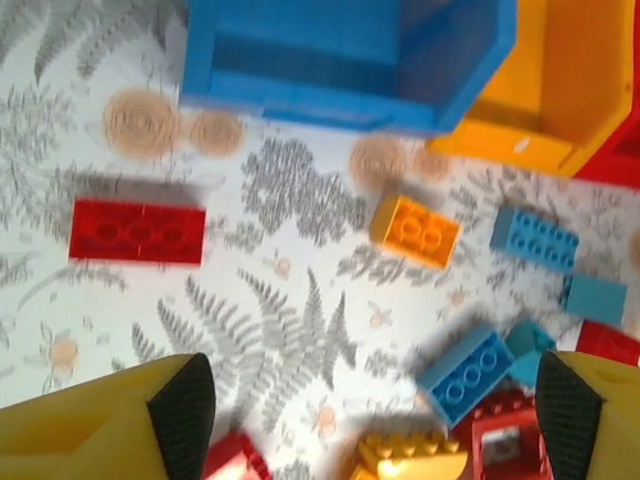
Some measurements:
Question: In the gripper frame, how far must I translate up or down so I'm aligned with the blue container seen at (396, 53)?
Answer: 0.4 inches up

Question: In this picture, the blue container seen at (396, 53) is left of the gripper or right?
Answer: right

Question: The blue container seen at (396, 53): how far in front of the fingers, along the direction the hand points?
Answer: 11.1 inches

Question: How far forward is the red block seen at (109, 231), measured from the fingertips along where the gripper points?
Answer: 6.0 inches

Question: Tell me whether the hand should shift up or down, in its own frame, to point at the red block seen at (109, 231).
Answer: down

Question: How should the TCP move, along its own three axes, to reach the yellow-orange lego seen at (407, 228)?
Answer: 1.0 inches to the right, then 3.4 inches down, then 8.1 inches forward

